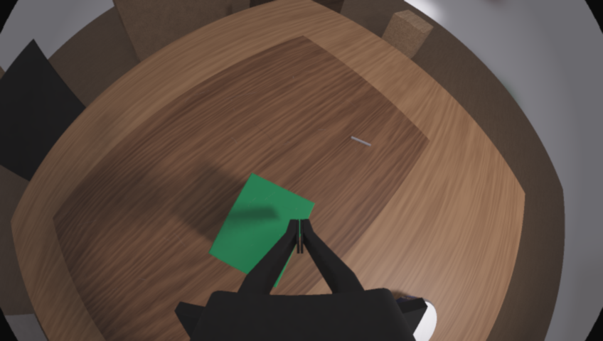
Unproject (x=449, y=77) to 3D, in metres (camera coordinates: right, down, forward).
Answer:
(1.667, -1.043, 1.729)

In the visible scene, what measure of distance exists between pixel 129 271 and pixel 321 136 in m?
0.34

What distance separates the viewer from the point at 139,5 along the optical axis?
0.69 m

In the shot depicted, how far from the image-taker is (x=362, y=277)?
0.23 m

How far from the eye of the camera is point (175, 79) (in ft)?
0.98

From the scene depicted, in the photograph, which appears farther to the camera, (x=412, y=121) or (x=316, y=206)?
(x=412, y=121)

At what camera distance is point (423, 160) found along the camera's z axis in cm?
31.3

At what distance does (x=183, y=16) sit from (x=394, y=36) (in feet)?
5.64

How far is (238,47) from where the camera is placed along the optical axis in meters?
0.35

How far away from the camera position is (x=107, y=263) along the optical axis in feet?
0.57

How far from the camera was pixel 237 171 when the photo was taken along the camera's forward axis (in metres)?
0.26

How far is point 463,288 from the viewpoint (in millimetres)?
236

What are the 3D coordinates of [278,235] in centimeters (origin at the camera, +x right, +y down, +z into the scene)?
(-1.9, 5.3, 16.0)

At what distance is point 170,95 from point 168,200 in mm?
184

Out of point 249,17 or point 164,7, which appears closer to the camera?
point 249,17

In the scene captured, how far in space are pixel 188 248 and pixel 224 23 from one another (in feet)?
1.58

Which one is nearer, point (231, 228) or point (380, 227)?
point (231, 228)
